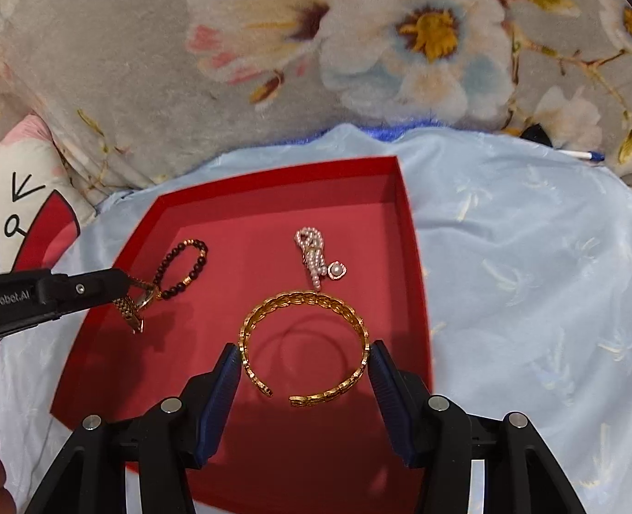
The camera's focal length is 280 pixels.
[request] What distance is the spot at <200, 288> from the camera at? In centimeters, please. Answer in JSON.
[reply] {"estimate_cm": 23.0}
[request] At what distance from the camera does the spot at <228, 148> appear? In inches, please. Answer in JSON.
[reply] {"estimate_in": 14.7}
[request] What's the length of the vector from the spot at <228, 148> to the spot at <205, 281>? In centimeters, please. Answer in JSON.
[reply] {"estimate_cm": 22.7}
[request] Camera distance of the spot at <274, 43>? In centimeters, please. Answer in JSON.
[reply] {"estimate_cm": 24.3}
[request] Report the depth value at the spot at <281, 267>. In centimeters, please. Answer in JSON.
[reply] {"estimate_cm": 22.6}
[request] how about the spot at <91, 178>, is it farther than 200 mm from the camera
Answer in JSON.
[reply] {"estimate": true}
